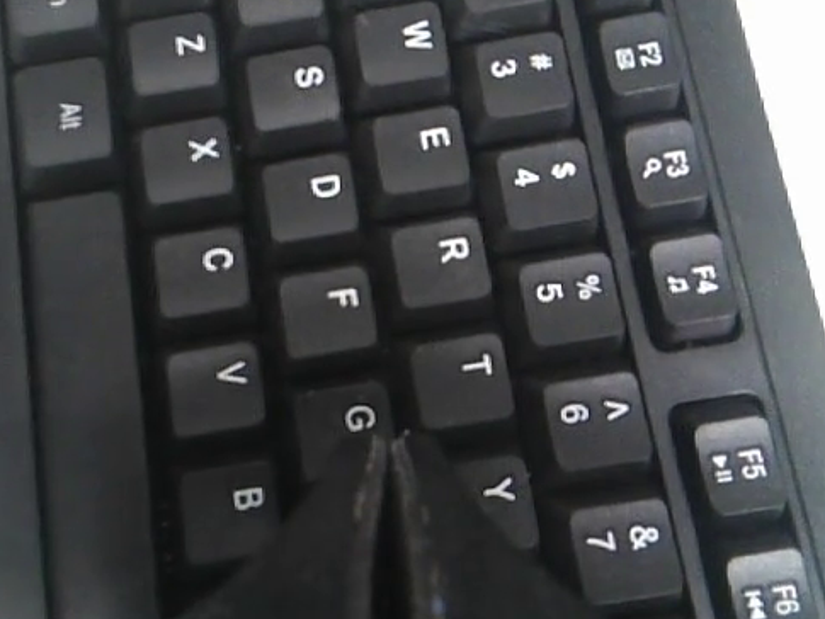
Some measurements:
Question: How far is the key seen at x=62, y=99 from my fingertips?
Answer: 89 mm.

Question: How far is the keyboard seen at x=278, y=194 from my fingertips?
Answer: 56 mm.

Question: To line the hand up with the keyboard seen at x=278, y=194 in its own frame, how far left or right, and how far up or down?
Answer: Left: 17 mm, up: 43 mm.

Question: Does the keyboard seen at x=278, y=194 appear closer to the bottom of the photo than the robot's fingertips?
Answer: No.

